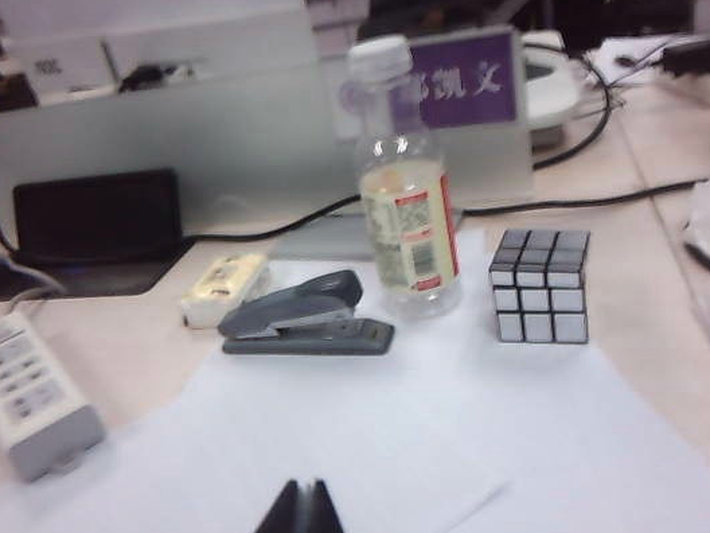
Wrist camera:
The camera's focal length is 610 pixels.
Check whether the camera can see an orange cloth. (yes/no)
No

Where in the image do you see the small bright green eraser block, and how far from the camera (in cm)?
Not in the image

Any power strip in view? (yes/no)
Yes

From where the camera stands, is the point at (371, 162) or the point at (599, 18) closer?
point at (371, 162)

